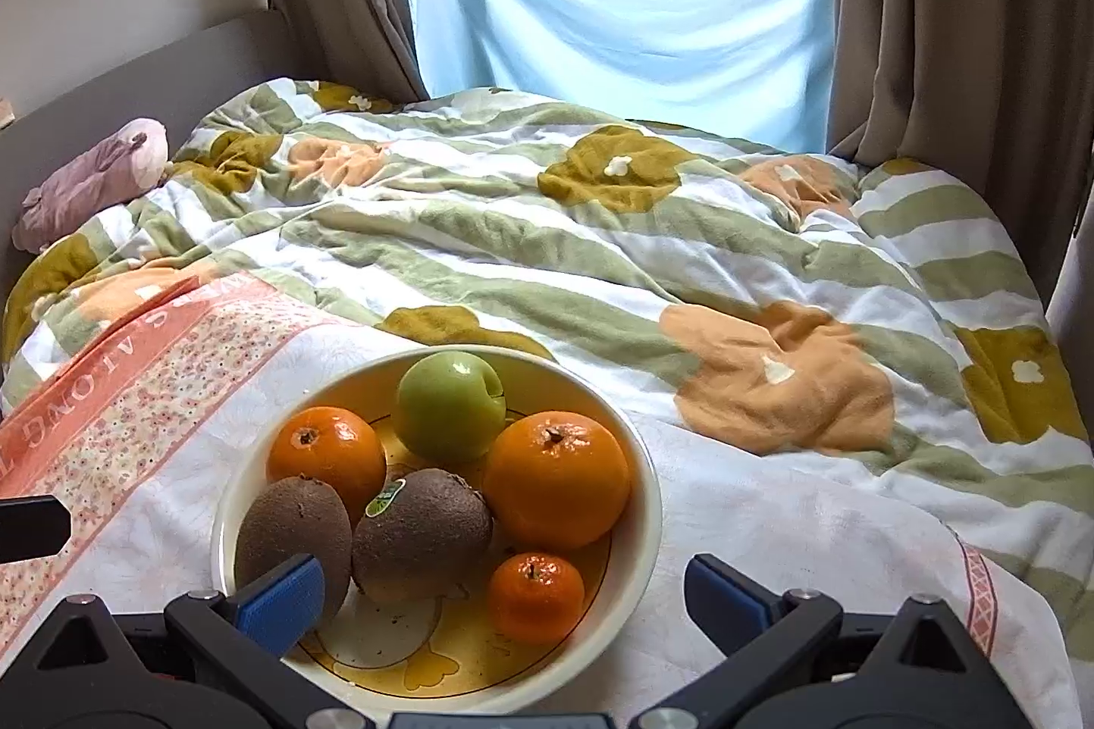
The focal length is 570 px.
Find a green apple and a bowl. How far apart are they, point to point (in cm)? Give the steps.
Green apple: pixel (446, 416), depth ≈ 26.0 cm
Bowl: pixel (425, 655), depth ≈ 22.0 cm
Gap in the image plane ≈ 10.0 cm
Depth gap = 26.0 − 22.0 = 4.0 cm
Total distance = √(gap in the image plane² + depth gap²) = √(10.0² + 4.0²) = 10.8 cm
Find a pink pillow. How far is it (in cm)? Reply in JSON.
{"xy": [126, 163], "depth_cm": 90.2}
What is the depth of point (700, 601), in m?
0.120
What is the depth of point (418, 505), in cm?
22.1
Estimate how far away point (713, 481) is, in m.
0.274
